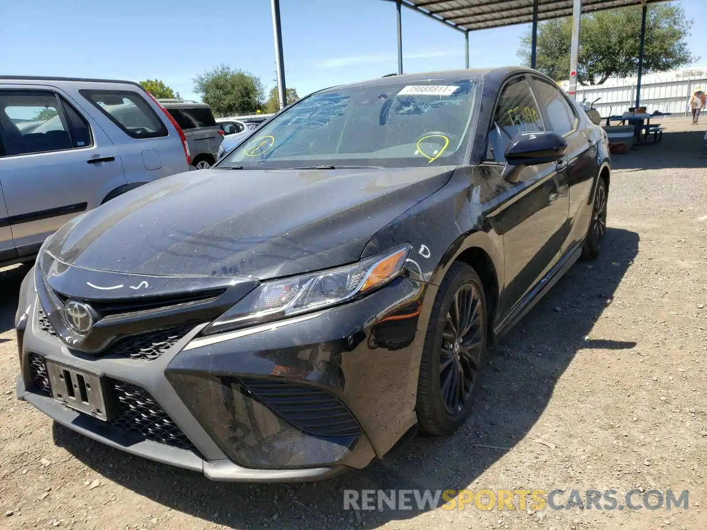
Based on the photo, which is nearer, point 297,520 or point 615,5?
point 297,520

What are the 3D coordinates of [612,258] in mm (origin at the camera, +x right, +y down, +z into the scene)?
(2339, -62, 4746)

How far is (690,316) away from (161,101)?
424 inches

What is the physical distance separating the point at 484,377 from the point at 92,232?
202cm

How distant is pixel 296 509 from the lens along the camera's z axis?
1.91 metres

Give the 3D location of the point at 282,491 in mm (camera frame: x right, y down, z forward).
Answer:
(-271, 861, 2000)

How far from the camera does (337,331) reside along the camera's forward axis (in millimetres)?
1606

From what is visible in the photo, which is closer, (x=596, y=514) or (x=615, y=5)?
(x=596, y=514)

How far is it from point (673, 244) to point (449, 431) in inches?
154

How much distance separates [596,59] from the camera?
37188 millimetres

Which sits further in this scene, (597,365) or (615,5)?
(615,5)

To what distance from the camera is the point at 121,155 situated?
189 inches

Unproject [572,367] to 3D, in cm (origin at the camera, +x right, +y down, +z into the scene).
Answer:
(119, 56, 287)

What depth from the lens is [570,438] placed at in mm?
2248

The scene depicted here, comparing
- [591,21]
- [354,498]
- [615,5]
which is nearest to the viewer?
[354,498]

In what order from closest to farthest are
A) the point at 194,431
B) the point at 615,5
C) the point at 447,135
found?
the point at 194,431
the point at 447,135
the point at 615,5

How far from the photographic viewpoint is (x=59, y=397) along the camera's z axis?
191cm

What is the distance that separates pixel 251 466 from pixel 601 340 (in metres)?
2.38

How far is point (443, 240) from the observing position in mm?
2021

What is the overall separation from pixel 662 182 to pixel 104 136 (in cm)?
818

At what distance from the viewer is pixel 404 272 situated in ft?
5.96

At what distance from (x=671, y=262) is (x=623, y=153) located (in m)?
10.2

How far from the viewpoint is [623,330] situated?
10.9 feet
